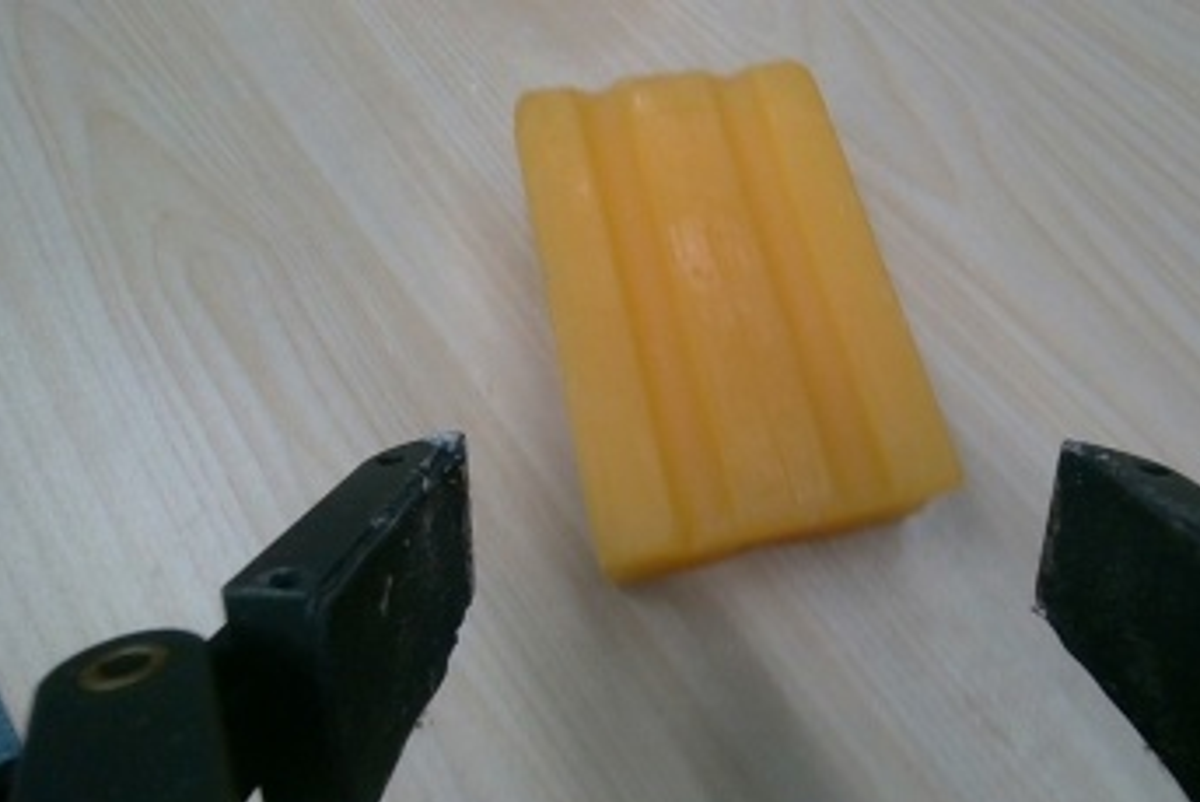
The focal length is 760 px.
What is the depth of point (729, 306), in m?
0.155
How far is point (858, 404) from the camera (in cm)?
15.0
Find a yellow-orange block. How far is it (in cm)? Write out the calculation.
Pixel: (760, 436)
Opposite edges: (560, 342), (879, 264)
Size in pixels = sqrt((879 - 560)**2 + (342 - 264)**2) = 328 px
True size ~ 6.9 cm
Depth = focal length * true size / size in pixels = 760 * 6.9 / 328 = 16.0 cm
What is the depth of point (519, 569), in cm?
16.3
